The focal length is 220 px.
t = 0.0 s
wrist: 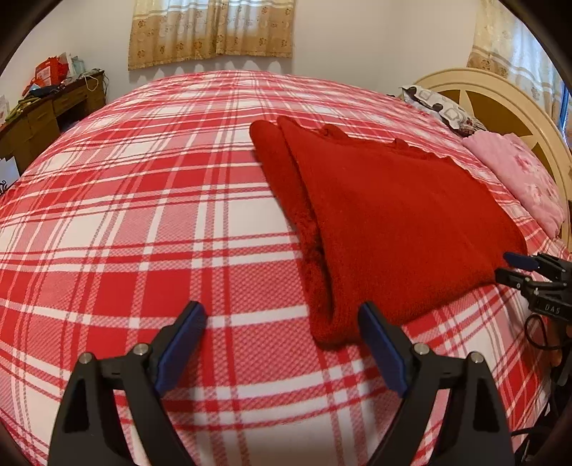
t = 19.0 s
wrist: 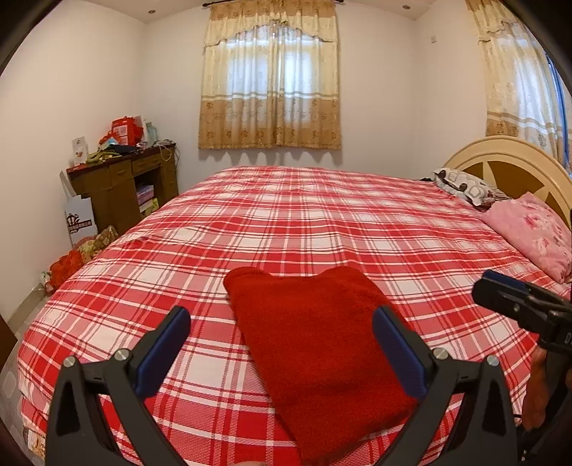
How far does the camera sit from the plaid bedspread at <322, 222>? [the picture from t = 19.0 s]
23.6 in
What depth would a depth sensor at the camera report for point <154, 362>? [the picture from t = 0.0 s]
2.5 in
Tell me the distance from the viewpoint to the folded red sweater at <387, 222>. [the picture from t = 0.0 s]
6.0 in
